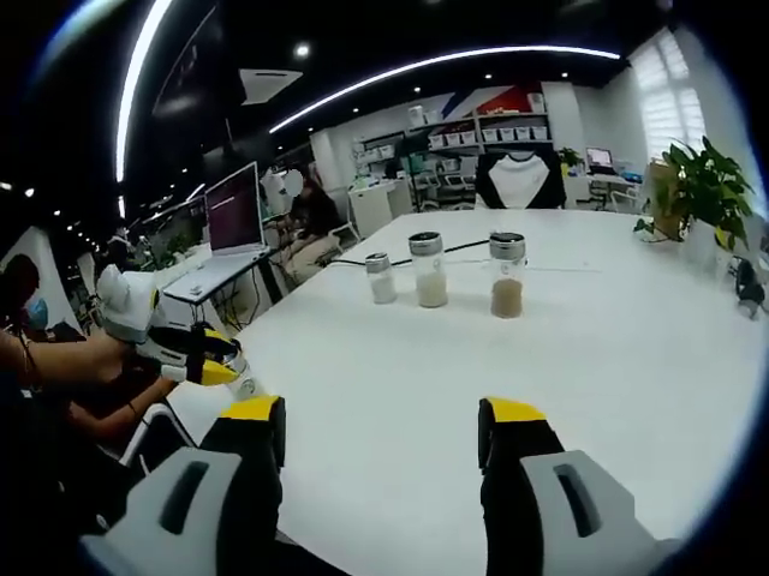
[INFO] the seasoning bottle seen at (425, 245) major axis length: 13cm
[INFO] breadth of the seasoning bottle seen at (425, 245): 5cm
